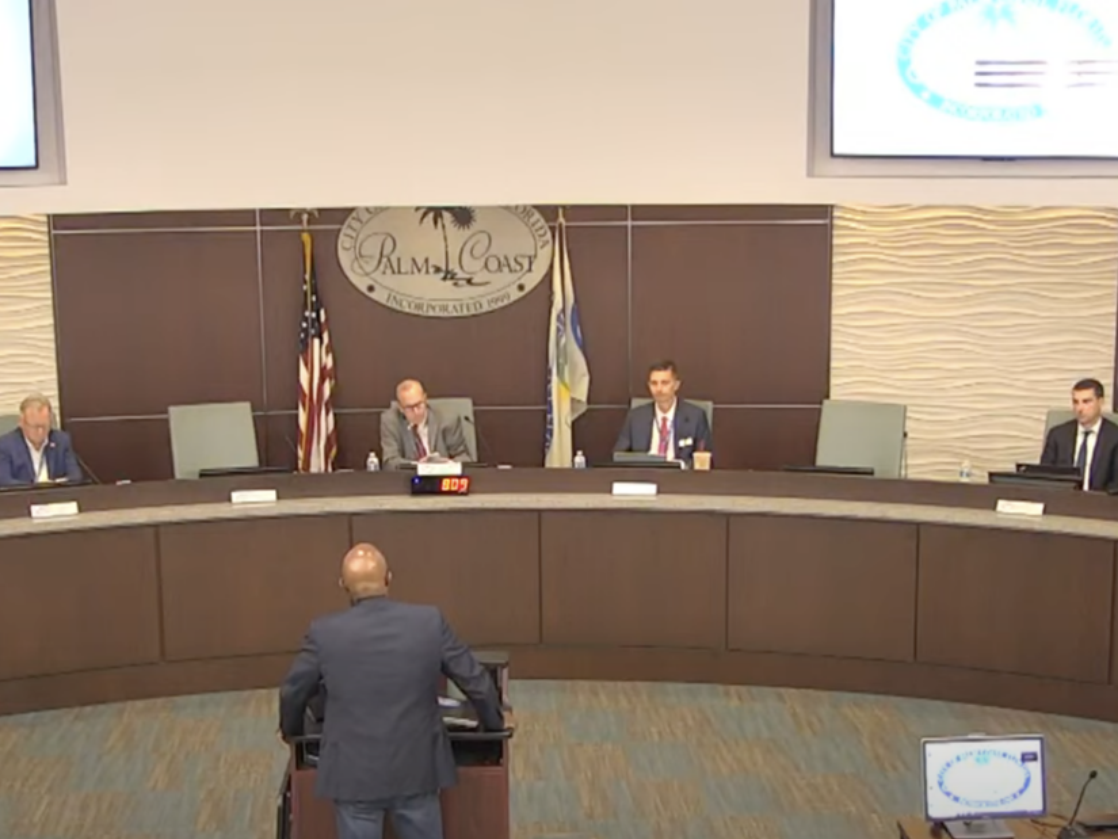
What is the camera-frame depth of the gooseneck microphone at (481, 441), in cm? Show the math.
Edges: (473, 412), (507, 464)
Actual size across the view: about 41.9 cm
Apparent size = sqrt((507 - 473)^2 + (464 - 412)^2) = 62 px
Focal length: about 1660 px
Distance from the camera = focal length * actual size / apparent size = 1660 * 41.9 / 62 = 1121.8 cm
